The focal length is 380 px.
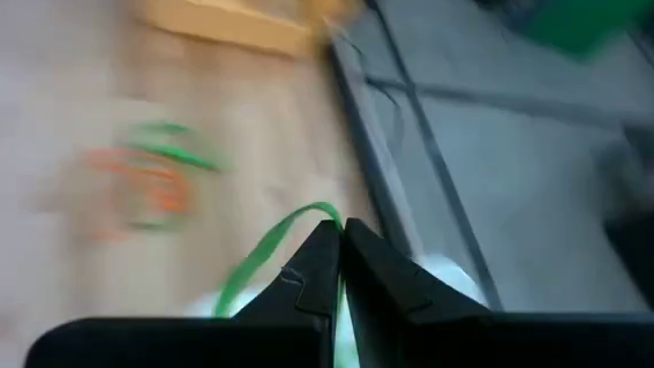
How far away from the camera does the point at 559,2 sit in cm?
257.4

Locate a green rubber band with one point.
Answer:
[272,242]

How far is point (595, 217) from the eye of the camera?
2.159 meters

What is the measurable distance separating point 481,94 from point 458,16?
2.249 feet

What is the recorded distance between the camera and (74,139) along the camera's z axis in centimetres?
26.6

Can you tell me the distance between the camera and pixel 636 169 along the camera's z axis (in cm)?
262.5

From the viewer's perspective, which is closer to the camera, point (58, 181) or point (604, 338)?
point (604, 338)

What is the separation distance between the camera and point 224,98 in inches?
13.46

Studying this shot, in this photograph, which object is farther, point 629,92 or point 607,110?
point 629,92

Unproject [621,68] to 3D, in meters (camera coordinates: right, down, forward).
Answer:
(2.612, -1.025, 3.389)

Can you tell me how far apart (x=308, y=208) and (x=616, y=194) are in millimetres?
2731

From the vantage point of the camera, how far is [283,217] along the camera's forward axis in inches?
12.41

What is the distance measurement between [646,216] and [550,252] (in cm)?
62.1

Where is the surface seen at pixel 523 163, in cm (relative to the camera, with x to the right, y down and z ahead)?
(107.0, -11.4, 208.6)

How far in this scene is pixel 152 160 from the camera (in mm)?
285

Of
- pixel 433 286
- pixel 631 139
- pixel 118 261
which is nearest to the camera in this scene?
pixel 433 286

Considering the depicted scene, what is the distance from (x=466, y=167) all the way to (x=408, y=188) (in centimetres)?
41.6

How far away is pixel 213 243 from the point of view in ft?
0.915
